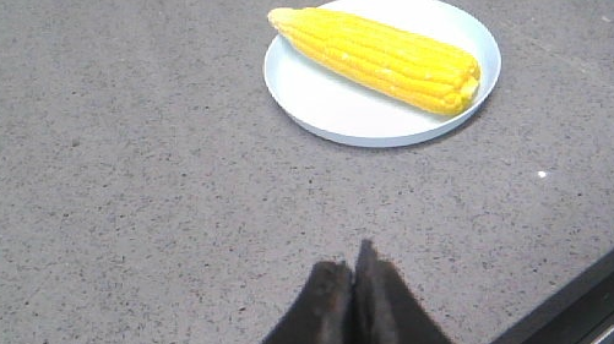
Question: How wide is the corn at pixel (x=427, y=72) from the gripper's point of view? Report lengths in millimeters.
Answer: ~47 millimeters

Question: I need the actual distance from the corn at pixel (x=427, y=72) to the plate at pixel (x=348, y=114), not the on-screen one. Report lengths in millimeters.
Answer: ~68 millimeters

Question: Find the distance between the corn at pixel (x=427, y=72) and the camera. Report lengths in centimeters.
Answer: ~41.8 centimeters

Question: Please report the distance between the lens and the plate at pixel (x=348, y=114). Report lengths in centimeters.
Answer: ~44.8 centimeters

